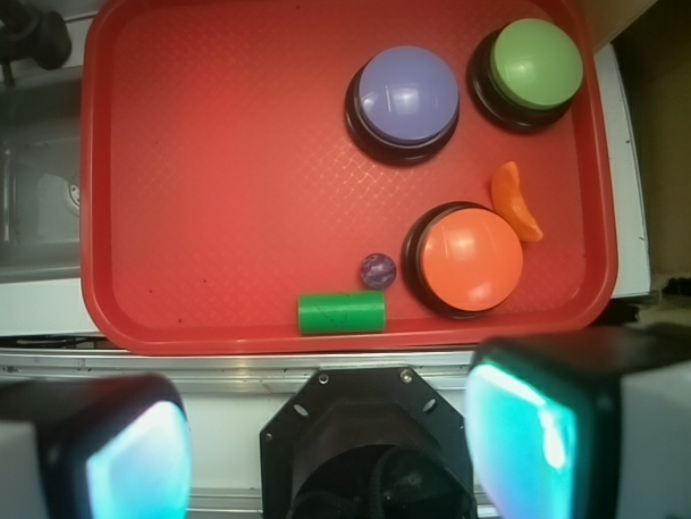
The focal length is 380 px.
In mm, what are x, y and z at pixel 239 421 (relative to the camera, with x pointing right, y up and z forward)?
(-89, -137, 307)

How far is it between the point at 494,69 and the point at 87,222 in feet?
1.147

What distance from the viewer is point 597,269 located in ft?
1.006

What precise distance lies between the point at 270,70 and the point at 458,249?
0.722 ft

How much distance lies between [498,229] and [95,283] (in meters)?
0.322

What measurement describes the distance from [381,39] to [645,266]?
1.006 ft

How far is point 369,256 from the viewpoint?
0.301 meters

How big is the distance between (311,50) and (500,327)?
0.930ft

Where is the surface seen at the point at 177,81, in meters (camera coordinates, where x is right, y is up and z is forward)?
(-0.146, 0.156, 0.315)

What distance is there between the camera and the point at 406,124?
28.7cm

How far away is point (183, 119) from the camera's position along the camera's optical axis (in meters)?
0.314

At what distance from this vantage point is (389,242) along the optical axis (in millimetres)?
315

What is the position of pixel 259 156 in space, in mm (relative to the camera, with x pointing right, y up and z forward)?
(-73, 88, 315)

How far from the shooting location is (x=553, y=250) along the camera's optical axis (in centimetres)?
31.8

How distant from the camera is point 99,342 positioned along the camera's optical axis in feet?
1.012

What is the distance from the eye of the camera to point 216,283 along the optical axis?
306 millimetres

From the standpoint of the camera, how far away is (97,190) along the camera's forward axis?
0.298 m

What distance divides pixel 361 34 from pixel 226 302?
262 millimetres
